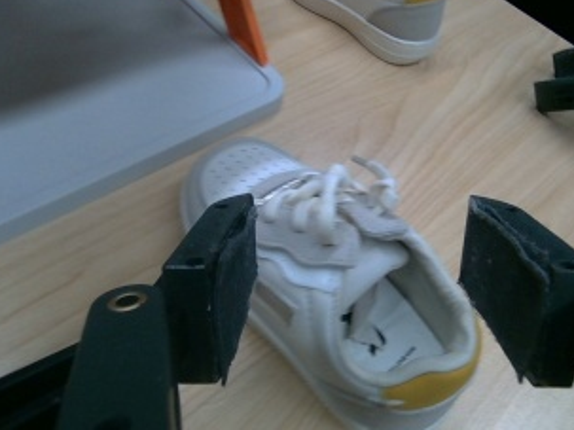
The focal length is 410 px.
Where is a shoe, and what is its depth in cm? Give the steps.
Position in the image: (362, 313)
Edges: (258, 331), (409, 229)
Size in the image = √((409 - 258)² + (331 - 229)²) = 182 px
Physical size ≈ 7.8 cm
Distance = focal length · physical size / size in the image = 410 · 7.8 / 182 = 17.6 cm
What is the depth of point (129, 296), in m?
0.068
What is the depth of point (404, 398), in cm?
13.0
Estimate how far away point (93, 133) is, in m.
0.228
